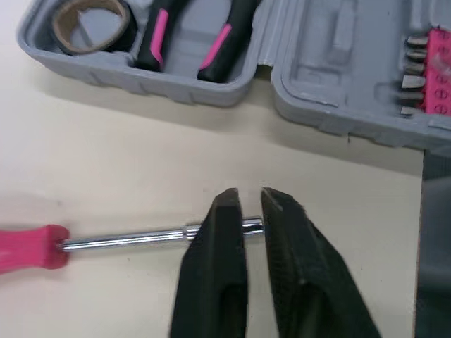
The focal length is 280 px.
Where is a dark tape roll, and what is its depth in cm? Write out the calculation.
Position in the image: (65, 19)
Edge pixels: (51, 27), (137, 27)
Apparent span = 137 - 51 = 86 px
Real span: about 4.2 cm
Depth = focal length * real span / apparent span = 280 * 4.2 / 86 = 13.7 cm
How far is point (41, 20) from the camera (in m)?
0.141
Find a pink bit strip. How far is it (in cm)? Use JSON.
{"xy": [224, 33], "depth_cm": 13.2}
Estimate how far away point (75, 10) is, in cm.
14.8
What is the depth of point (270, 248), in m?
0.086
